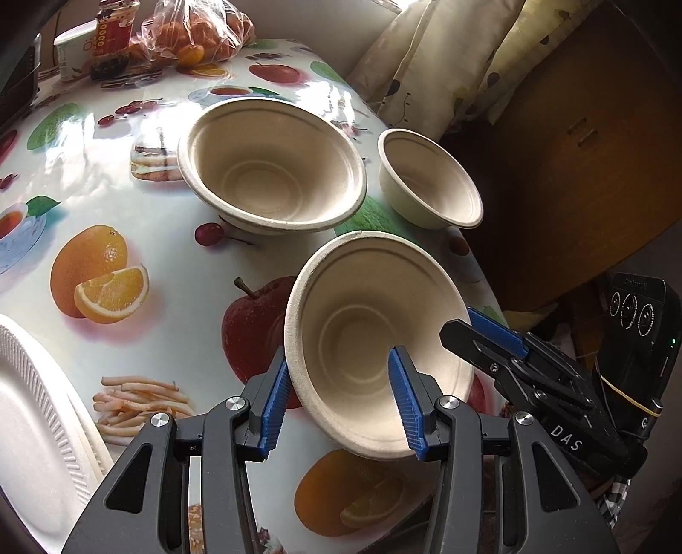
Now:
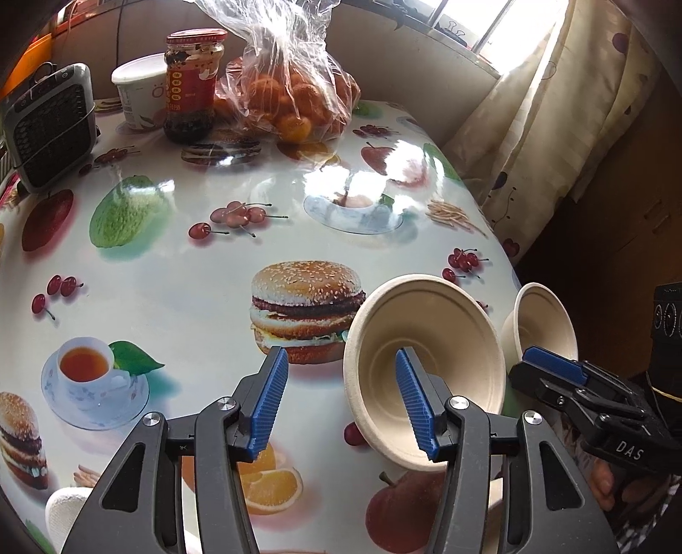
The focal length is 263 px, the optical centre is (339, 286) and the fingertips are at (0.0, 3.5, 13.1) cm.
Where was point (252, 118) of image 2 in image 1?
[157, 50]
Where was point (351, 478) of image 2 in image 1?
[203, 284]
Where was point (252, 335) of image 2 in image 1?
[130, 168]
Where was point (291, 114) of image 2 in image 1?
[187, 44]
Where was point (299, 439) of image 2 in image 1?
[151, 240]
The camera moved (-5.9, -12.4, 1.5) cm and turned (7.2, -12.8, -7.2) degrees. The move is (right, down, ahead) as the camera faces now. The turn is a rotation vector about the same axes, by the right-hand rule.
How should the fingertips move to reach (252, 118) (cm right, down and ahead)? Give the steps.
Same point in image 1: (157, 50)
Lens distortion: too large to triangulate
Depth by eye ≈ 24.1 cm
Right of the camera ≈ -9.8 cm
Down from the camera ≈ -18.9 cm
Offset = (right, down, depth) - fingertips = (-9.8, -18.9, 24.1) - (0.0, 3.5, 13.1) = (-9.8, -22.4, 11.0) cm
Would the fingertips close on that exact spot? no
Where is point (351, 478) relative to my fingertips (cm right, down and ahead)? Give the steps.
Same point in image 1: (203, 284)
Lens distortion: too large to triangulate
Depth by eye ≈ 14.5 cm
Right of the camera ≈ 0.8 cm
Down from the camera ≈ 13.2 cm
Offset = (right, down, depth) - fingertips = (0.8, 13.2, 14.5) - (0.0, 3.5, 13.1) = (0.8, 9.7, 1.4) cm
Would the fingertips close on that exact spot? no
